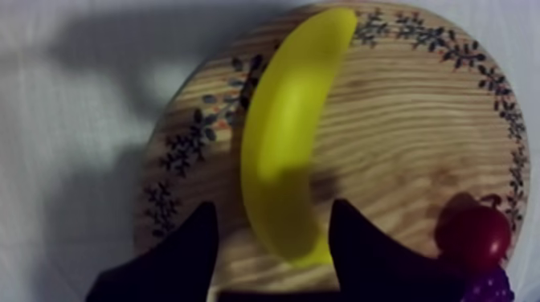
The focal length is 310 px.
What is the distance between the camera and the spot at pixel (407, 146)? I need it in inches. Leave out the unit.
7.7

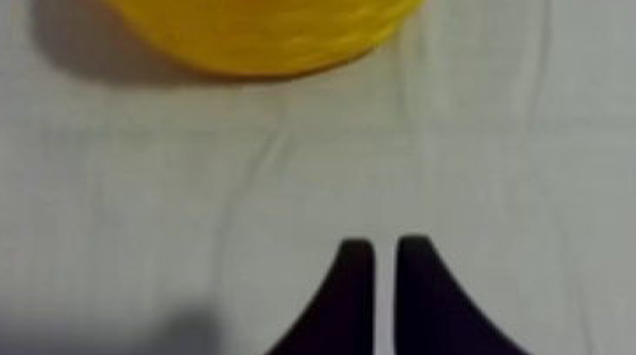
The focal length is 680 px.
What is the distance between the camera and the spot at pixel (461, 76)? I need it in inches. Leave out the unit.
13.7

